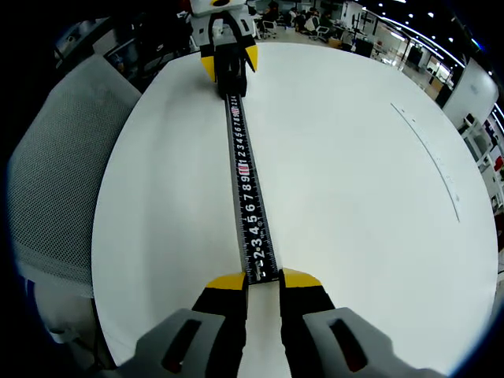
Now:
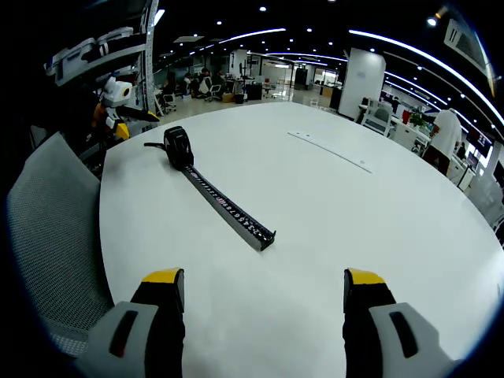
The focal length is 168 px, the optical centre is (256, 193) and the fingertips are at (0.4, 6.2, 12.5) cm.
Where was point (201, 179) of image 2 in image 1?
[240, 121]
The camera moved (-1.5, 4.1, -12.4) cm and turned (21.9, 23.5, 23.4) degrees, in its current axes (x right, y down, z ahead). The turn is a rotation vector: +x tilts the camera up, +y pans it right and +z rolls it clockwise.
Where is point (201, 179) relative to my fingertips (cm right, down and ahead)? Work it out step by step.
Match in image 1: (240, 121)
Lens distortion: small
Without the rotation = (240, 121) rotated by (-21.9, -23.5, -23.4) degrees = (151, 211)
Parallax in x = 151 - 201 = -50 px
Pixels from centre = 151 - 256 = -105 px
Depth = (focal length * move right - pixels from centre * move ahead) / parallax = (168 * (-1.5) - (-105) * (-12.4)) / (-50) = (-252 - 1302) / (-50) = -1554 / (-50) = 31.1 cm
Right of the camera ≈ -10.6 cm
Down from the camera ≈ -2.7 cm
Offset = (right, down, depth) - fingertips = (-10.6, -2.7, 31.1) - (0.4, 6.2, 12.5) = (-11.0, -8.9, 18.6) cm
Is that point where the fingertips would close? no
